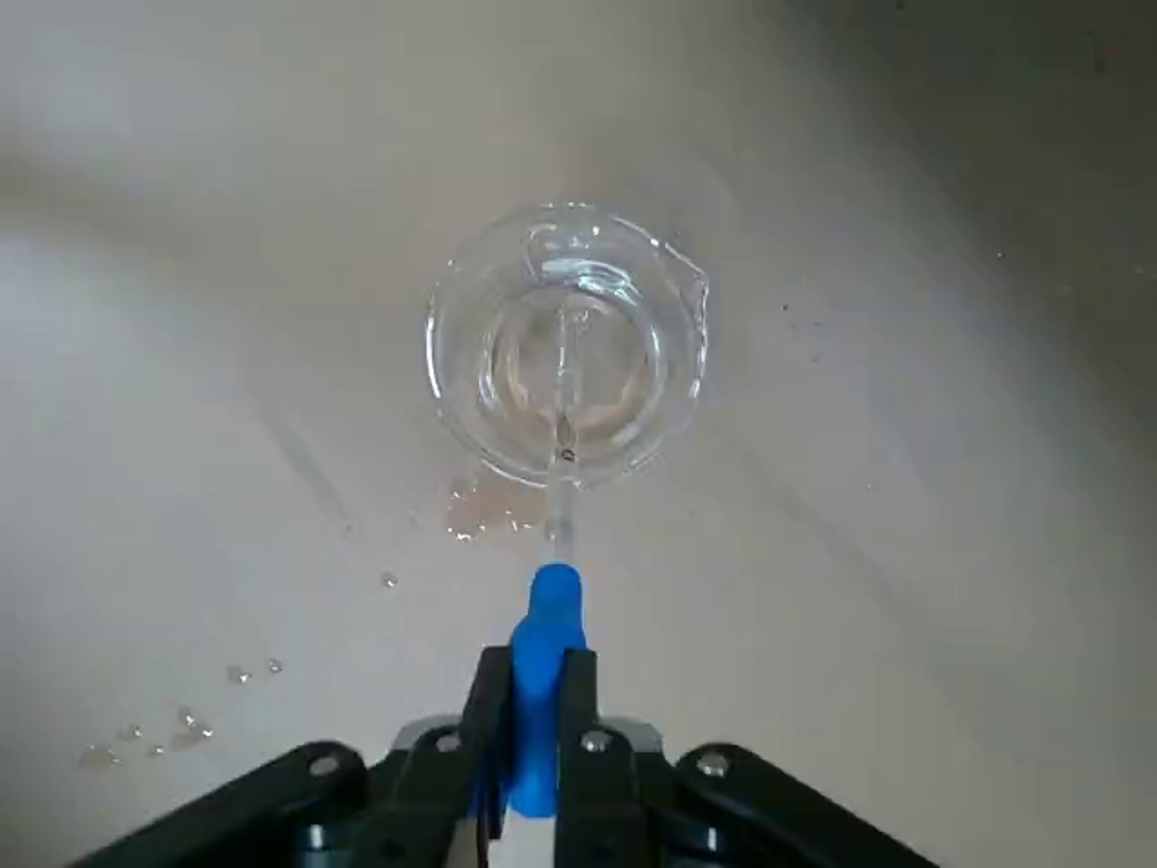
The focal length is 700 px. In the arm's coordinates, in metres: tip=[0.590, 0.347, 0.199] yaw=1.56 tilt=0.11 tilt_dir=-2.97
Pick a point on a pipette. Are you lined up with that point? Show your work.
Pipette: at (546, 626)
Going straight down, the gripper lands at: (573, 542)
Gap right in the image ≈ 0.001 m
Gap up in the image ≈ 0.013 m, after correcting for the viewing angle (in raw pixels, the point is below the landing spot)
Image right, in the arm's axes = (cos(yaw), sin(yaw)) = (cos(1.56), sin(1.56)) = (0.011, 1.000)
Image up, in the arm's axes = (-sin(yaw), cos(yaw)) = (-1.000, 0.011)
Move = gap right × image right + gap up × image up = 0.001 × (0.011, 1.000) + 0.013 × (-1.000, 0.011) = (-0.013, 0.001) m
Goal = tip + move = (0.590, 0.347) + (-0.013, 0.001) = (0.577, 0.348) m
Distance to move = √((-0.013)² + 0.001²) = 0.013 m
Lined up (within 0.02 m)? 0.013 < 0.02, so yes
